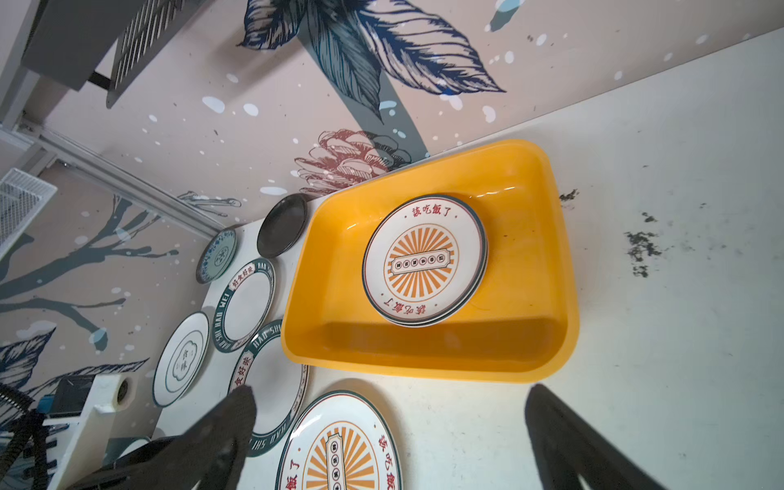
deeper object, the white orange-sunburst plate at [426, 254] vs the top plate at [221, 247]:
The top plate.
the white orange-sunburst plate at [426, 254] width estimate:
0.175 metres.
